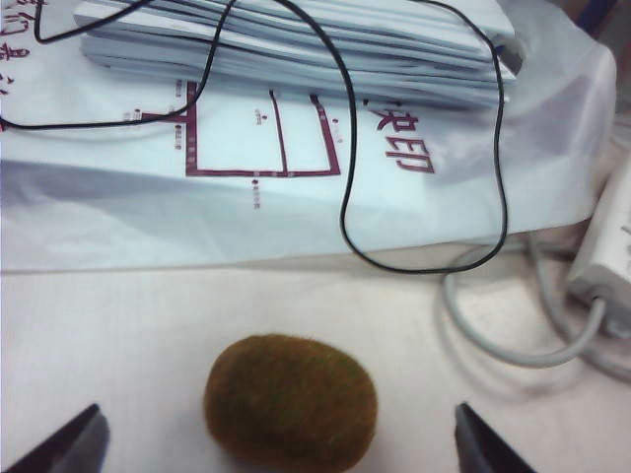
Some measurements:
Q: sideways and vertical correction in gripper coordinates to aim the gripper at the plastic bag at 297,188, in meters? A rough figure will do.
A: Shift 0.01 meters left and 0.04 meters down.
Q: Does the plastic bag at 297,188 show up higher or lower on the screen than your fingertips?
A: The plastic bag at 297,188 is higher in the image.
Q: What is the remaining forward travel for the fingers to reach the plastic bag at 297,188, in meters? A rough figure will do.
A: The plastic bag at 297,188 is 0.18 meters ahead.
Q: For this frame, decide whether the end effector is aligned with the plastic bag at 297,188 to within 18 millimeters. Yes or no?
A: No
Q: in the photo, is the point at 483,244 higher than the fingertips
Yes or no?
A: Yes.
